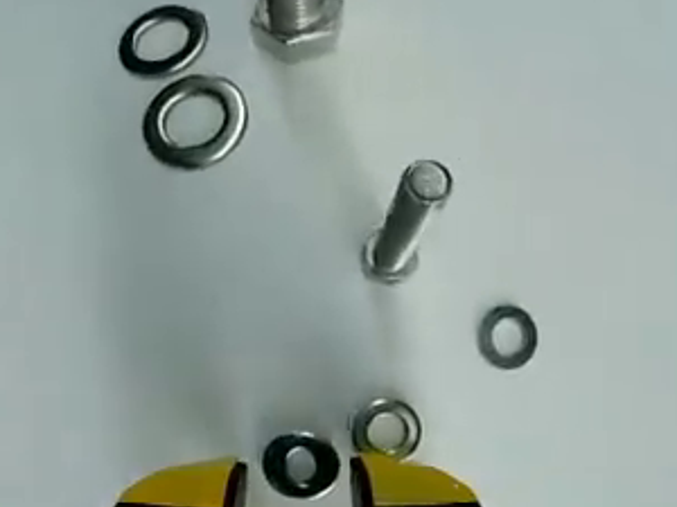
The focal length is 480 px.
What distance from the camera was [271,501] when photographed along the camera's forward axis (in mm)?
122

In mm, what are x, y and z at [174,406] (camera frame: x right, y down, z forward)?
(-47, 45, 128)

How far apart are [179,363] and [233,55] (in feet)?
0.35

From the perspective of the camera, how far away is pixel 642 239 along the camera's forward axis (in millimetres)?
143

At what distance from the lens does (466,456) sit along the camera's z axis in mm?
126

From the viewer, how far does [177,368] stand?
13.1 cm

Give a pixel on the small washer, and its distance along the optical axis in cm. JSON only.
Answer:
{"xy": [301, 465], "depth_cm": 12.5}

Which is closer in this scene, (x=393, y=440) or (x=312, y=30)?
(x=393, y=440)

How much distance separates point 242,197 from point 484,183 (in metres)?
0.08

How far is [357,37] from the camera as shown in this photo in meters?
0.16

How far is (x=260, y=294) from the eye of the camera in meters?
0.14

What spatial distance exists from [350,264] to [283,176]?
0.113 feet

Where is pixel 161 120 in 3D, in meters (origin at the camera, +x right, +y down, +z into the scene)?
(-0.059, -0.046, 0.149)

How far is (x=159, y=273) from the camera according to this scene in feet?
0.45

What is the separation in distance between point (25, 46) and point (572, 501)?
272 mm

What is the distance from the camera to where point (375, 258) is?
13.2 cm
